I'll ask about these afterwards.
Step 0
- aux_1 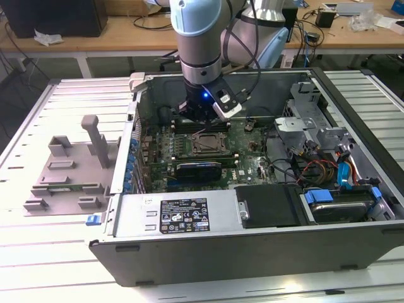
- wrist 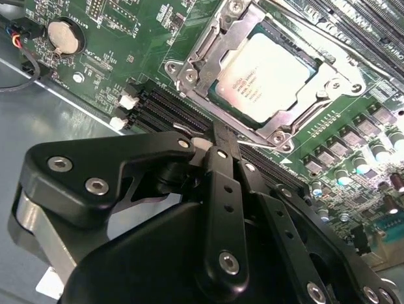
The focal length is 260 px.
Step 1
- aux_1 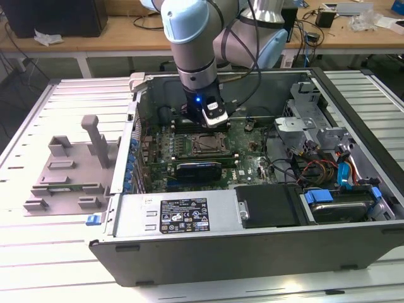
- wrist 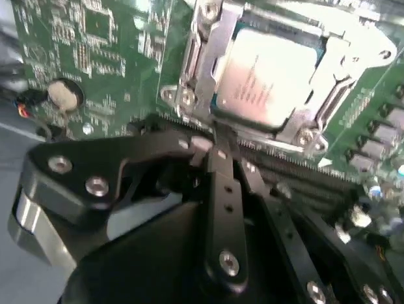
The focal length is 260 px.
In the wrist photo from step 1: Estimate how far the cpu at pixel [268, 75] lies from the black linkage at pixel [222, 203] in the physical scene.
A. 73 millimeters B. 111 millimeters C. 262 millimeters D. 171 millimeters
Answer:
A.
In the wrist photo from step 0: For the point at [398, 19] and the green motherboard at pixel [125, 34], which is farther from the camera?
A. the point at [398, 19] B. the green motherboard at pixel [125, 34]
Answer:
B.
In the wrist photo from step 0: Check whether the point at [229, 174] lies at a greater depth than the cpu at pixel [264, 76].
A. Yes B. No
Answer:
B.
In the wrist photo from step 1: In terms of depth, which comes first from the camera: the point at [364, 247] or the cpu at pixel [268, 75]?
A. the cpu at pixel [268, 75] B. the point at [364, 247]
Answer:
A.
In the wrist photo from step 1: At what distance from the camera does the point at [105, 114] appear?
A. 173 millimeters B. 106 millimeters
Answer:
A.
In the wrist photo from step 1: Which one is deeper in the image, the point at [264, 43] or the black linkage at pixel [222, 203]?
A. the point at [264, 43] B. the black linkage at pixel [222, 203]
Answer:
A.
